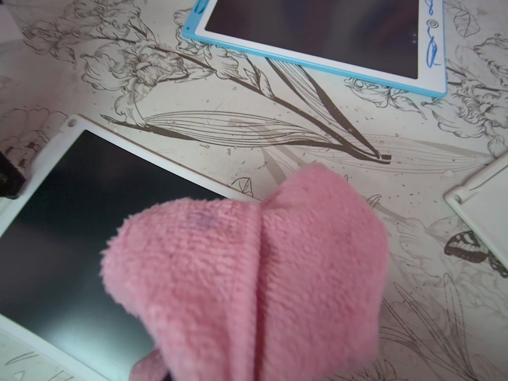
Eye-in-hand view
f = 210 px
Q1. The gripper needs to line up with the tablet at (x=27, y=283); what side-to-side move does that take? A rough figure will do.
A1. 6 inches to the left

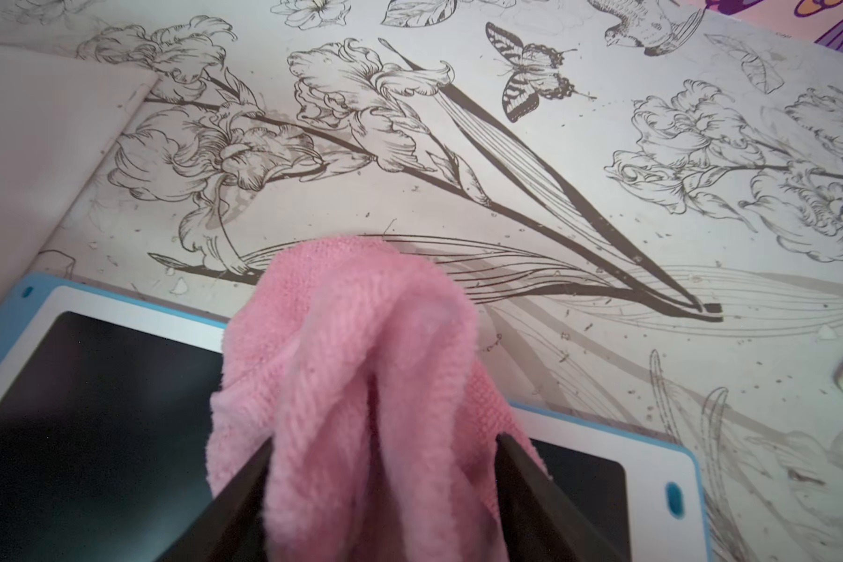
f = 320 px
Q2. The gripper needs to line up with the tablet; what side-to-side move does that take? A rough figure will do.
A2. 5 inches to the left

